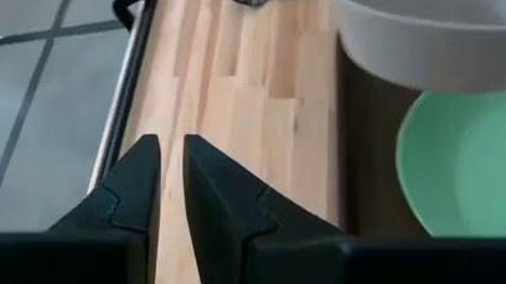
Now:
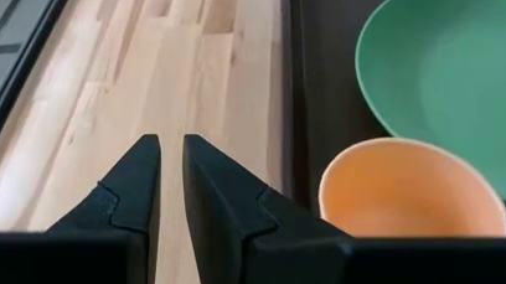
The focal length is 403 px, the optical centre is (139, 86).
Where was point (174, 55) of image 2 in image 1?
[245, 119]
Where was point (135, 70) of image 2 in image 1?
[213, 132]
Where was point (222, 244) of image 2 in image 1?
on the gripper
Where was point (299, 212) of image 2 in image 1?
on the gripper
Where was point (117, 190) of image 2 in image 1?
on the gripper
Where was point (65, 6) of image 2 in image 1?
[143, 59]
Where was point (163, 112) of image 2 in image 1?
hidden
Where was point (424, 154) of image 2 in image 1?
hidden
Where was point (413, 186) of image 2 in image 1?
out of view
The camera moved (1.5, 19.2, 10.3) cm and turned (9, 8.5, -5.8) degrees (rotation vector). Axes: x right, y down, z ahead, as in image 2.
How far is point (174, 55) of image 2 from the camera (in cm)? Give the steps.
In image 1: (245, 119)
Lens distortion: small
With the camera's turn undone = (245, 119) rotated by (-9, -8.5, 5.8) degrees = (178, 190)
Parallax in y = 190 - 55 = 135 px
Pixels from centre = 190 - 86 = 104 px
Depth = (focal length × move down - pixels from centre × move ahead) / parallax = (403 × 19.2 - 104 × 10.3) / 135 = (7737.6 - 1071.2) / 135 = 6666.4 / 135 = 49.4 cm
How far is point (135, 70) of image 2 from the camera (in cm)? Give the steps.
In image 1: (213, 132)
Lens distortion: small
With the camera's turn undone = (213, 132) rotated by (-9, -8.5, 5.8) degrees = (145, 201)
Parallax in y = 201 - 70 = 131 px
Pixels from centre = 201 - 86 = 115 px
Depth = (focal length × move down - pixels from centre × move ahead) / parallax = (403 × 19.2 - 115 × 10.3) / 131 = (7737.6 - 1184.5) / 131 = 6553.1 / 131 = 50.0 cm
